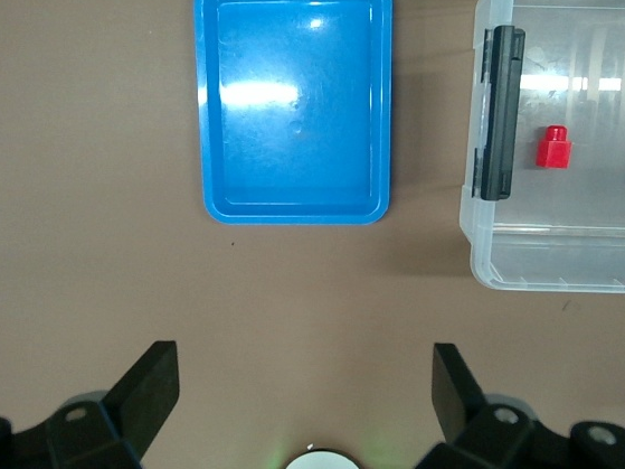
Q: How long is the red block seen at column 556, row 149 in reality?
A: 2.3 in.
Q: Checking: how far is the blue tray from my camera right now?
A: 23.8 in.
Q: How far does the red block seen at column 556, row 149 lie from the point of view of this shot?
A: 23.0 in.
